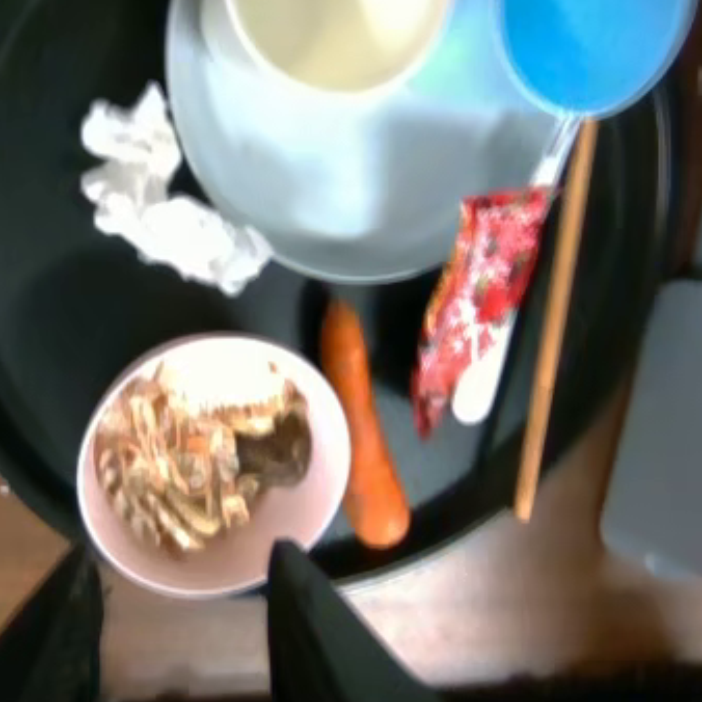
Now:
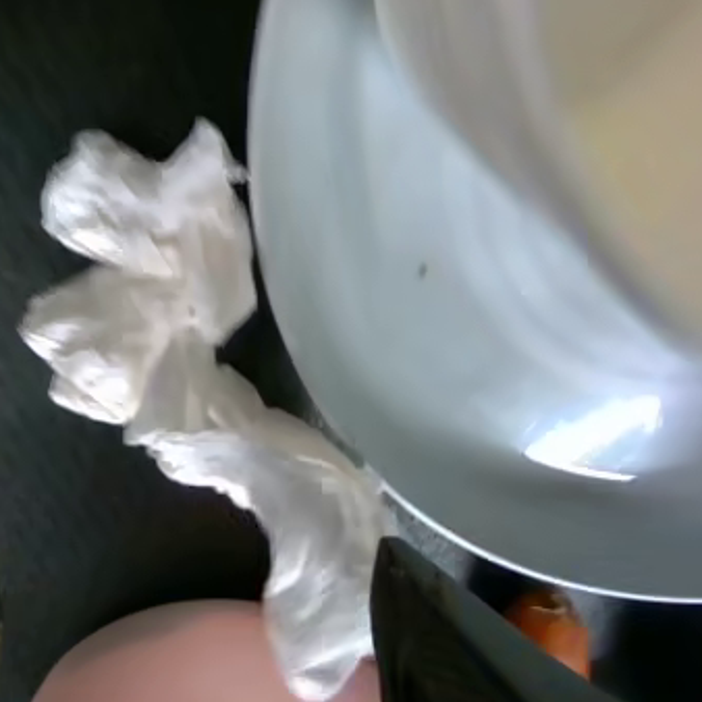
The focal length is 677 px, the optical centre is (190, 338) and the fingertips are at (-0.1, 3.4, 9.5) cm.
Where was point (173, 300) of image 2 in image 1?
[144, 171]
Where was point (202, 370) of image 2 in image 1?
[162, 196]
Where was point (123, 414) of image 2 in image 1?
[131, 217]
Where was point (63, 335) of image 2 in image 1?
[102, 187]
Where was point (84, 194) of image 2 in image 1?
[98, 128]
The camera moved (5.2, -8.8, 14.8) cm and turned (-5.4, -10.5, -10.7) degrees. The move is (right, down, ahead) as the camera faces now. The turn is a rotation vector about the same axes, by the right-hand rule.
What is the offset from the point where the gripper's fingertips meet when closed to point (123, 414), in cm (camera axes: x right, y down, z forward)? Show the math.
Match in image 1: (131, 217)
Lens distortion: small
Without the rotation = (131, 217) rotated by (5.4, 10.5, 10.7) degrees = (285, 152)
Disparity in y = 152 - 414 = -262 px
Pixels from centre = 152 - 338 = -186 px
Depth = (focal length * move down - pixels from centre * move ahead) / disparity = (677 * (-8.8) - (-186) * 14.8) / (-262) = (-5957.6 - (-2752.8)) / (-262) = -3204.8 / (-262) = 12.2 cm
Right of the camera = (x - centre x) * depth / focal length = (123 - 190) * 12.2 / 677 = -1.2 cm
Down from the camera = (y - centre y) * depth / focal length = (414 - 338) * 12.2 / 677 = 1.4 cm
From the fingertips = (right, down, depth) - fingertips = (-1.2, 1.4, 12.2) - (-0.1, 3.4, 9.5) = (-1.1, -2.0, 2.7) cm
Between the fingers? no
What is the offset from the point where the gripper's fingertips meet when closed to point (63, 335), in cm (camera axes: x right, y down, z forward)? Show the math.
Match in image 1: (102, 187)
Lens distortion: small
Without the rotation = (102, 187) rotated by (5.4, 10.5, 10.7) degrees = (262, 117)
Disparity in y = 117 - 335 = -218 px
Pixels from centre = 117 - 338 = -221 px
Depth = (focal length * move down - pixels from centre * move ahead) / disparity = (677 * (-8.8) - (-221) * 14.8) / (-218) = (-5957.6 - (-3270.8)) / (-218) = -2686.8 / (-218) = 12.3 cm
Right of the camera = (x - centre x) * depth / focal length = (63 - 190) * 12.3 / 677 = -2.3 cm
Down from the camera = (y - centre y) * depth / focal length = (335 - 338) * 12.3 / 677 = -0.1 cm
From the fingertips = (right, down, depth) - fingertips = (-2.3, -0.1, 12.3) - (-0.1, 3.4, 9.5) = (-2.2, -3.5, 2.8) cm
Between the fingers? no
